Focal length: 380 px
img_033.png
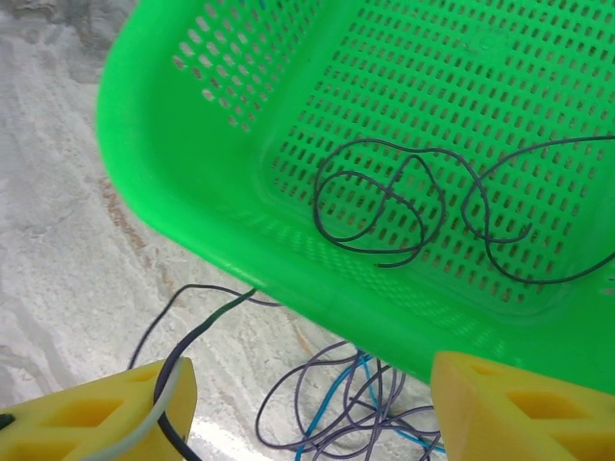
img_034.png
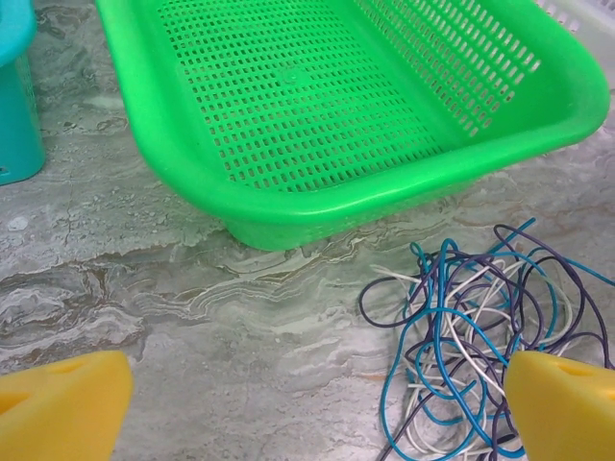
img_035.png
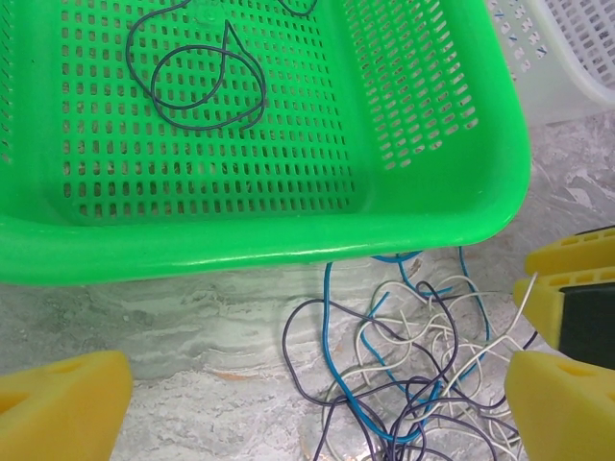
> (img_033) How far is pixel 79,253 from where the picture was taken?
around 10.7 inches
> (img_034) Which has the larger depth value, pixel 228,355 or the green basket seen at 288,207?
pixel 228,355
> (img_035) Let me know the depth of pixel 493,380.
around 10.2 inches
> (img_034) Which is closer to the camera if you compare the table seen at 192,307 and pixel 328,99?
the table seen at 192,307
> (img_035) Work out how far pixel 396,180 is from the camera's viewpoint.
around 9.6 inches
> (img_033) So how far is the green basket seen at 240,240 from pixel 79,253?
around 8.0 inches
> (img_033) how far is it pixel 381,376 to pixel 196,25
around 7.8 inches
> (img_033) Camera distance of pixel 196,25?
around 6.6 inches
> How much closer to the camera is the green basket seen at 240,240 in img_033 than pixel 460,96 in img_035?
3.1 inches
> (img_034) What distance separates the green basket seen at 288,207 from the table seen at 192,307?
around 4.2 inches
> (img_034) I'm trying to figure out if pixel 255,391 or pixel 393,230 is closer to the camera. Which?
pixel 255,391
